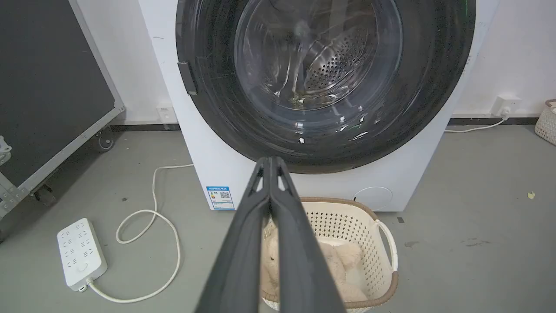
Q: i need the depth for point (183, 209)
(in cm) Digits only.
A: 74.7
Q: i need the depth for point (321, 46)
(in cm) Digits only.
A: 41.9
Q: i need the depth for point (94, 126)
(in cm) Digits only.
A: 94.9
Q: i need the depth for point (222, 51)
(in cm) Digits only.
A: 39.6
